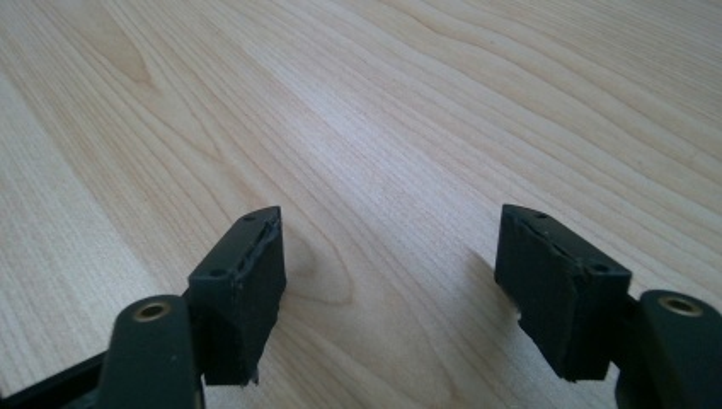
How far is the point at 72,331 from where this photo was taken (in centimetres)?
10.0

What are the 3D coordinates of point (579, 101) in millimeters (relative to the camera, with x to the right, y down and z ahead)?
(86, -40, 144)

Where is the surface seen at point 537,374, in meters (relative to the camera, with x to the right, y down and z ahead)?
(0.046, 0.044, 0.095)

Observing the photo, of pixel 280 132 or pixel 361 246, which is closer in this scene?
pixel 361 246

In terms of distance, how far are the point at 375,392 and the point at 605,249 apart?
0.08m

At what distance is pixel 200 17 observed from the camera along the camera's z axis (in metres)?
0.17

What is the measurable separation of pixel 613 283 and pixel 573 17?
158mm

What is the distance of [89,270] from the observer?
10.9 cm

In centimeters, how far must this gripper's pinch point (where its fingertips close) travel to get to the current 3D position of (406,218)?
0.8

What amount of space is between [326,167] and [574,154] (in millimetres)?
88

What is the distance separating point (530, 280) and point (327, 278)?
0.181 feet

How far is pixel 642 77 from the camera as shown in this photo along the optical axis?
0.15 metres

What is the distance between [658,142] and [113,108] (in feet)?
0.67

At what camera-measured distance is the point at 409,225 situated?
117 mm

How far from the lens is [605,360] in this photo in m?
0.07

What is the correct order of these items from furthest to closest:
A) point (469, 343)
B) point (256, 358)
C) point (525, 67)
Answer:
point (525, 67)
point (469, 343)
point (256, 358)

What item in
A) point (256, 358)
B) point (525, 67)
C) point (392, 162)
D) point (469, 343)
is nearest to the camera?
point (256, 358)

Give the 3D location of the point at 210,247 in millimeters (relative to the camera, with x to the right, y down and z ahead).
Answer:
(-46, 13, 113)

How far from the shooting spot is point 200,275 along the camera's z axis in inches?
2.45

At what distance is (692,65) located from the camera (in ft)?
0.51

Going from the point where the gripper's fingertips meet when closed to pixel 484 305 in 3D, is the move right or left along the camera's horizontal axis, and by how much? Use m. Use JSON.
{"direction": "right", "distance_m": 0.026}

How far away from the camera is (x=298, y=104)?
0.467 ft

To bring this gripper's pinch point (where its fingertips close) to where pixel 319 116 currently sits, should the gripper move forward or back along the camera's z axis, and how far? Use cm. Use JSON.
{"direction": "forward", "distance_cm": 2.7}

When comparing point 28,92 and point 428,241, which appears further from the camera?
point 28,92

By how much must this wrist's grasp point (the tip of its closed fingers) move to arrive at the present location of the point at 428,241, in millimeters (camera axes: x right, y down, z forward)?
(12, 5, 2)

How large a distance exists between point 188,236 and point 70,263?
1.36 inches
